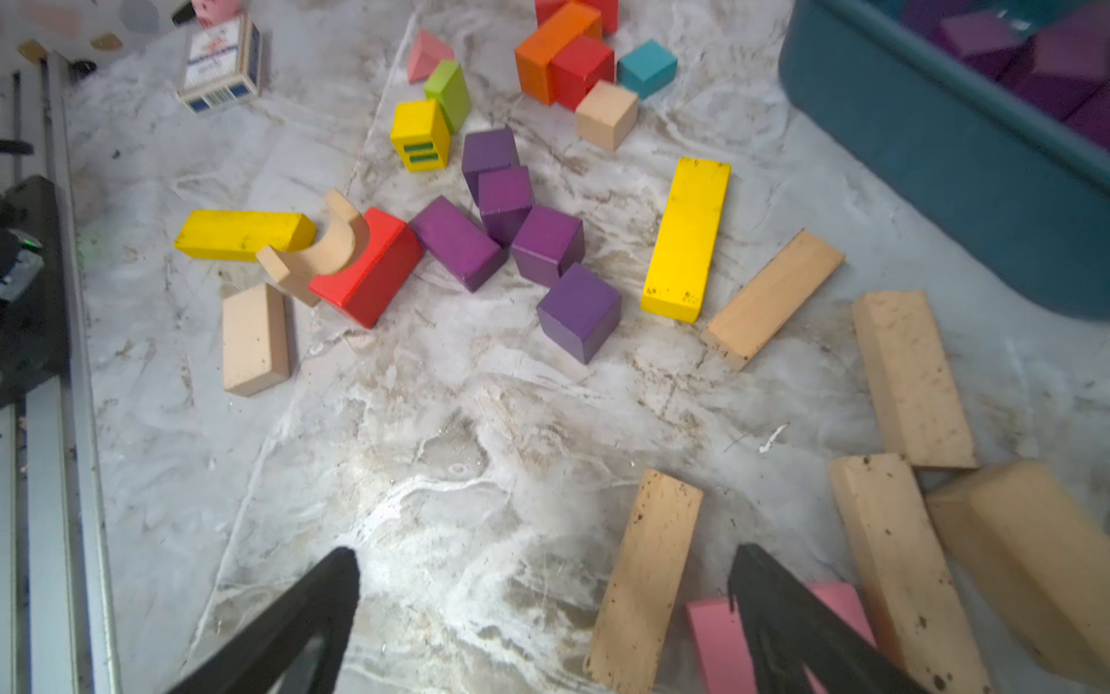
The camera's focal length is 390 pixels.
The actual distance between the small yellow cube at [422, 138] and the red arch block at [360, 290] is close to 10.4 centimetres.
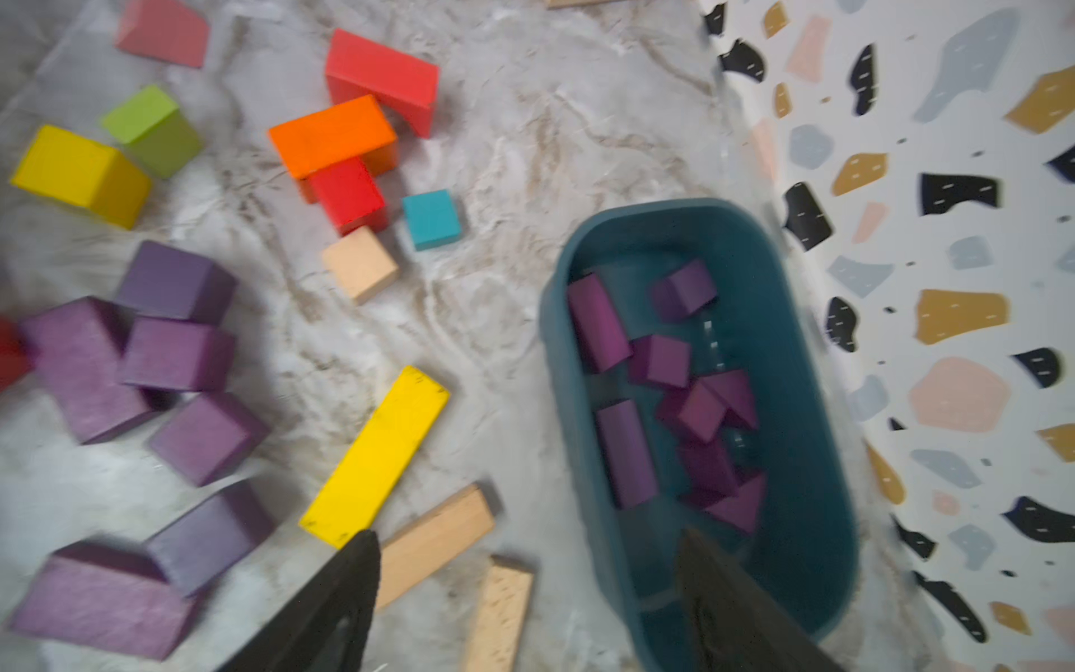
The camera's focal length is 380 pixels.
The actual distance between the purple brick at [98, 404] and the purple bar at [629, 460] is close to 27.1 centimetres.
